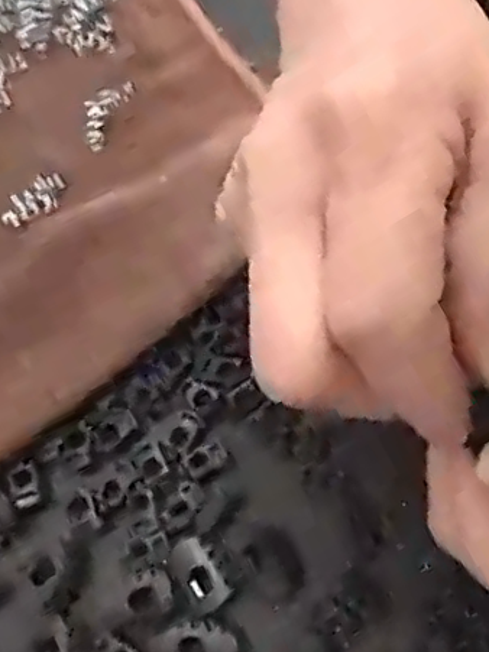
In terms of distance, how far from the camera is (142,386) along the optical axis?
0.901 feet

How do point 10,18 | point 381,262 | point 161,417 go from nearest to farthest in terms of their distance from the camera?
point 381,262 < point 161,417 < point 10,18

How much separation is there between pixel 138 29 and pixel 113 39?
0.010 meters

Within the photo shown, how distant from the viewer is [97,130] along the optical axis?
30.8 centimetres

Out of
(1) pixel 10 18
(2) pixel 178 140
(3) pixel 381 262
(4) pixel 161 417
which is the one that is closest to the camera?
(3) pixel 381 262

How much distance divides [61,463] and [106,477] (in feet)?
0.049

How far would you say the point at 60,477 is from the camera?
27.1cm

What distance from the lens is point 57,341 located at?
282mm

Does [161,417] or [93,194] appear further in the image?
[93,194]

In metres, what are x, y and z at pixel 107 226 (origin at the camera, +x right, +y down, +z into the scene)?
(-0.046, -0.035, 0.294)

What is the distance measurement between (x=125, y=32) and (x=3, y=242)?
91mm

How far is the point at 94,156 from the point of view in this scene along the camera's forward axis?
0.308 metres

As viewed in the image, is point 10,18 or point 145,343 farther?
point 10,18

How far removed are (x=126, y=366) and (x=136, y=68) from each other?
4.57 inches

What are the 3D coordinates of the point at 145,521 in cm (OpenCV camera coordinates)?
(-2.9, 5.8, 26.3)

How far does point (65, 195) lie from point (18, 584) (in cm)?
12.9

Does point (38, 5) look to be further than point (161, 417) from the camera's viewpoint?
Yes

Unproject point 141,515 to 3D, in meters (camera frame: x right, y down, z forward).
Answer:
(-0.030, 0.056, 0.264)

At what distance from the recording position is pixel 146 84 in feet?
1.023

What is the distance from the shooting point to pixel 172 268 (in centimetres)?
28.1

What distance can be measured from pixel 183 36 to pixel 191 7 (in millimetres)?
14

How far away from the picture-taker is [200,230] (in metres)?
0.281

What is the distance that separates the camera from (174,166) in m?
0.296
